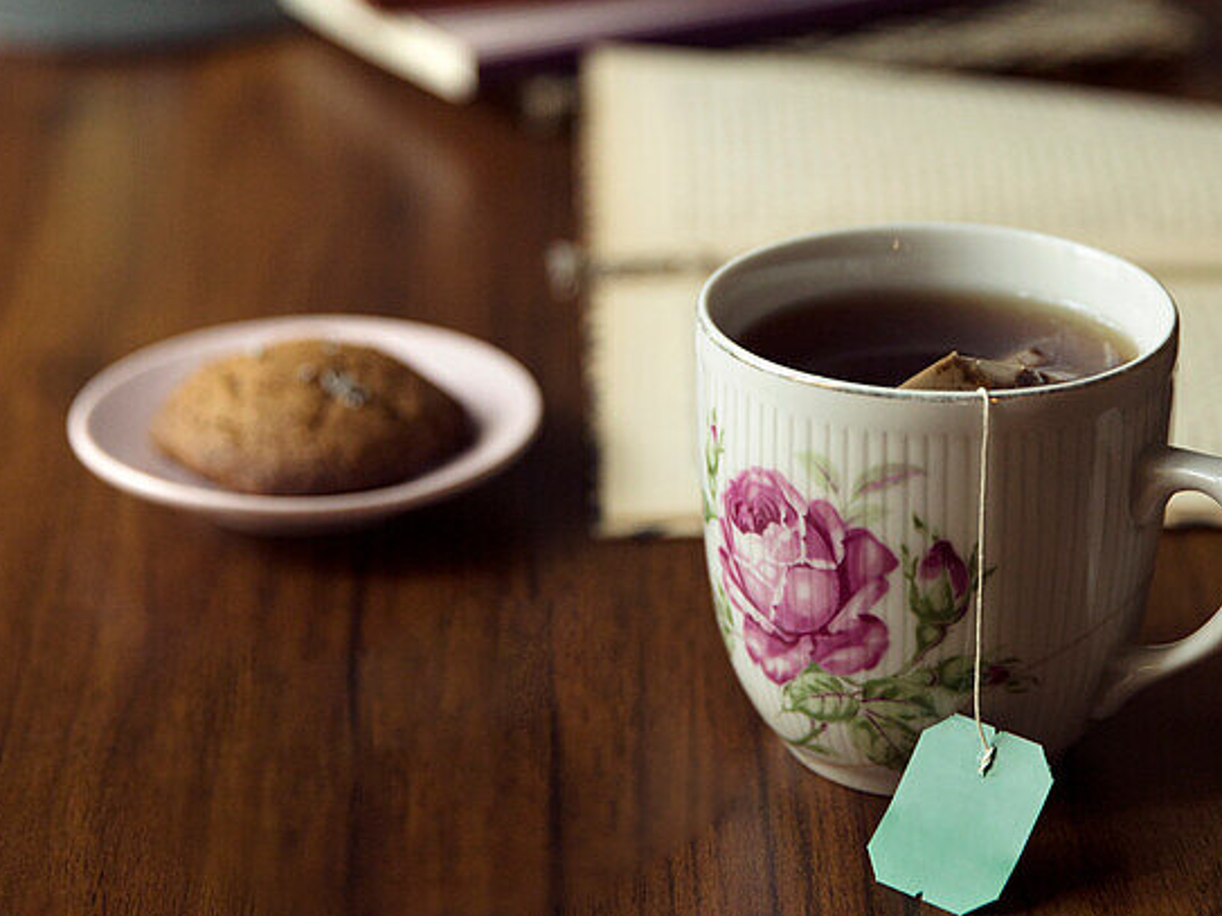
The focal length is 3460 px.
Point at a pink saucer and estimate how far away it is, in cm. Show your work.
Position in the image: (419, 345)
Edge pixels: (66, 430), (543, 406)
Size in the image = √((543 − 66)² + (430 − 406)²) = 478 px
Actual size ≈ 10.2 cm
Depth = focal length × actual size ÷ size in the image = 3460 × 10.2 ÷ 478 = 73.8 cm
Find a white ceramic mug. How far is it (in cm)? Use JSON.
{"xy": [910, 507], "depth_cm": 61.0}
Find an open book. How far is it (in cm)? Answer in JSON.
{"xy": [1027, 167], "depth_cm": 86.6}
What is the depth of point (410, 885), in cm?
61.9
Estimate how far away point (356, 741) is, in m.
0.66
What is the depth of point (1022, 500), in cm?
61.0
